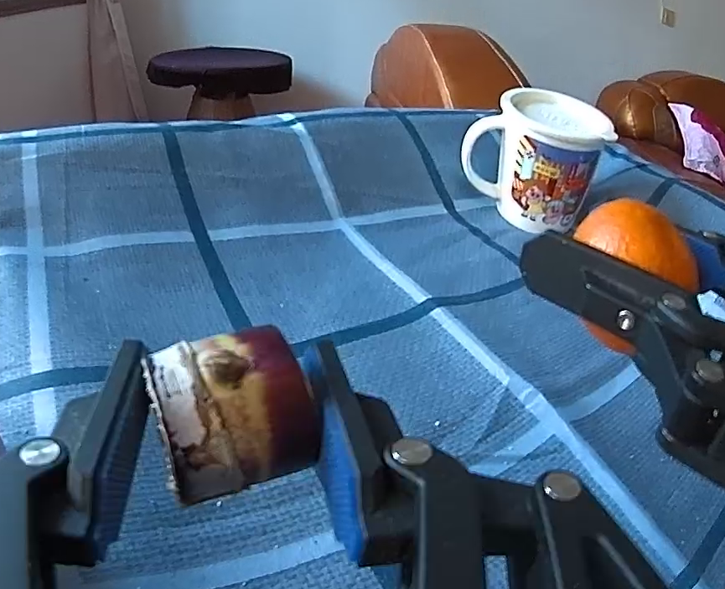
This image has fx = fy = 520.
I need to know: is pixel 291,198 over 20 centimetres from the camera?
yes
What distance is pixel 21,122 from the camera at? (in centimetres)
about 146.8 centimetres
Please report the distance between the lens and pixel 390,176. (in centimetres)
about 40.0 centimetres
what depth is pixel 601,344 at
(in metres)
about 0.292 metres
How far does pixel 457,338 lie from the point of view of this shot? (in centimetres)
about 27.2 centimetres
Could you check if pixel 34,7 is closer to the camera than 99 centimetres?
no
